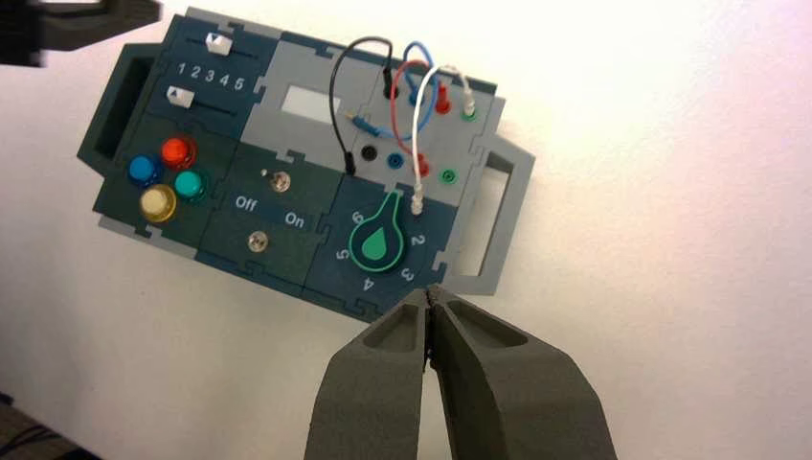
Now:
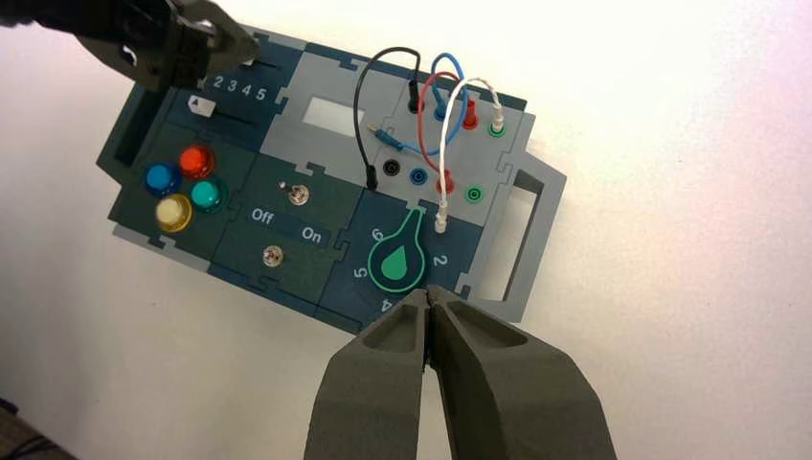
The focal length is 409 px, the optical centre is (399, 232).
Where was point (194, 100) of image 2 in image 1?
[173, 91]
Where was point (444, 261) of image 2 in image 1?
[422, 240]
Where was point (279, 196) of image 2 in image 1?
[261, 184]
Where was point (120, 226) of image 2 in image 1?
[105, 218]
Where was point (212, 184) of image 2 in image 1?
[195, 174]
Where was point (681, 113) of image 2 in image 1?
[645, 93]
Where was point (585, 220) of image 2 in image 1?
[556, 198]
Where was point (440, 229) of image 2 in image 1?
[417, 210]
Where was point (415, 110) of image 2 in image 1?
[389, 97]
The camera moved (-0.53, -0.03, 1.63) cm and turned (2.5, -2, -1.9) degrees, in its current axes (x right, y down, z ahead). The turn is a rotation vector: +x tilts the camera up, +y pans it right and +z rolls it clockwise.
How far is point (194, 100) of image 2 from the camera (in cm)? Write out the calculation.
In image 1: (173, 91)
Lens distortion: small
Without the rotation = (173, 91) rotated by (-2.5, 2, 1.9) degrees = (199, 106)
Shift in y = 106 − 100 = 6 px, too small to triangulate
Estimated depth ≈ 34.8 cm
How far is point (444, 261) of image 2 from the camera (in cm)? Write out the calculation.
In image 1: (422, 240)
Lens distortion: small
Without the rotation = (422, 240) rotated by (-2.5, 2, 1.9) degrees = (436, 259)
Shift in x = 436 − 444 = -8 px, too small to triangulate
Estimated depth ≈ 30.5 cm
